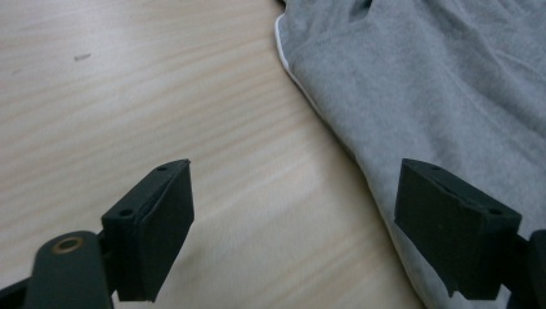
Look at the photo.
What's the camera depth reading for pixel [392, 14]? Reply in plain English. Answer: The camera's distance to pixel [392, 14] comes out to 230 millimetres.
What's the camera depth reading for pixel [159, 174]? Reply in plain English. Answer: The camera's distance to pixel [159, 174] comes out to 85 millimetres.
What's the camera depth reading for pixel [162, 228]? Reply in plain English. Answer: The camera's distance to pixel [162, 228] comes out to 76 millimetres.
What's the camera depth reading for pixel [491, 49]? Reply in plain English. Answer: The camera's distance to pixel [491, 49] comes out to 220 millimetres.
What's the camera depth reading for pixel [13, 223]? Reply in plain English. Answer: The camera's distance to pixel [13, 223] comes out to 115 millimetres.
